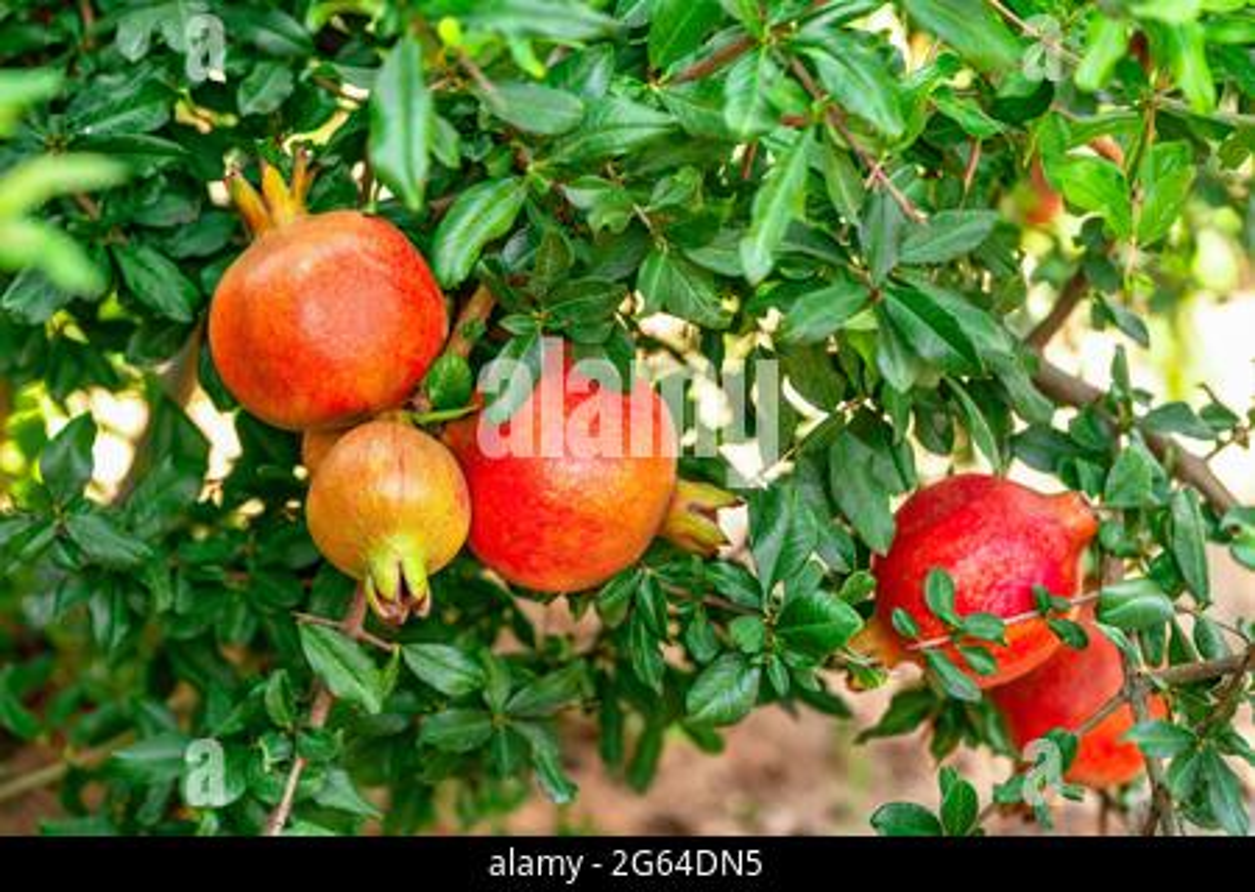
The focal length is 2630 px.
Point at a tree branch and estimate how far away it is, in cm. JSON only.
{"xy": [313, 723], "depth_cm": 95.5}
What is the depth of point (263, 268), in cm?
86.1
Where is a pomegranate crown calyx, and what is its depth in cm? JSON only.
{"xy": [271, 193], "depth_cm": 89.4}
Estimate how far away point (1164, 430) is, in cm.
104.7
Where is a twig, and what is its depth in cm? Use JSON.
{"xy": [1142, 714], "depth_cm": 95.0}
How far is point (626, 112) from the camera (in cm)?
84.5
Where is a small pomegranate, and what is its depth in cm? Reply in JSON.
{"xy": [322, 310], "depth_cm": 84.9}
